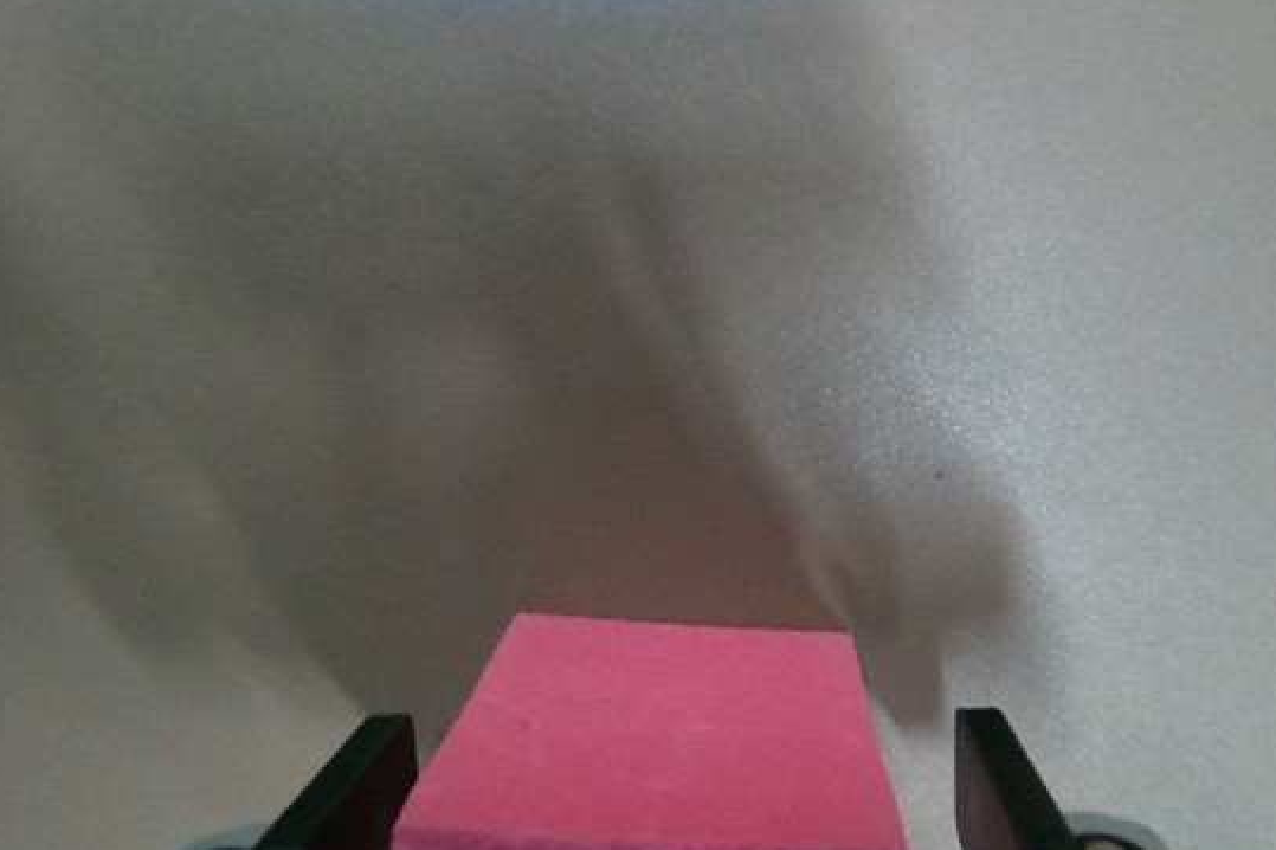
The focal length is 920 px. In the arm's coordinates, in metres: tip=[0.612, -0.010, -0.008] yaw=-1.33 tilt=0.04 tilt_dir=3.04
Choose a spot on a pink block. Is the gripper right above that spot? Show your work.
Pink block: pixel (640, 789)
Going straight down, the gripper lands at: (688, 725)
Error right in the picture ≈ -0.003 m
Error up in the picture ≈ 0.019 m (as if seen from straight overhead; perspective puts the point's pixel below the landing spot)
Picture right, in the arm's axes = (cos(yaw), sin(yaw)) = (cos(-1.33), sin(-1.33)) = (0.238, -0.971)
Picture up, in the arm's axes = (-sin(yaw), cos(yaw)) = (0.971, 0.238)
Move = error right · picture right + error up · picture up = -0.003 · (0.238, -0.971) + 0.019 · (0.971, 0.238) = (0.018, 0.007) m
Target = tip + move = (0.612, -0.010) + (0.018, 0.007) = (0.630, -0.003) m
Distance to move = √(0.018² + 0.007²) = 0.019 m
Lined up (within 0.02 m)? 0.019 < 0.02, so yes
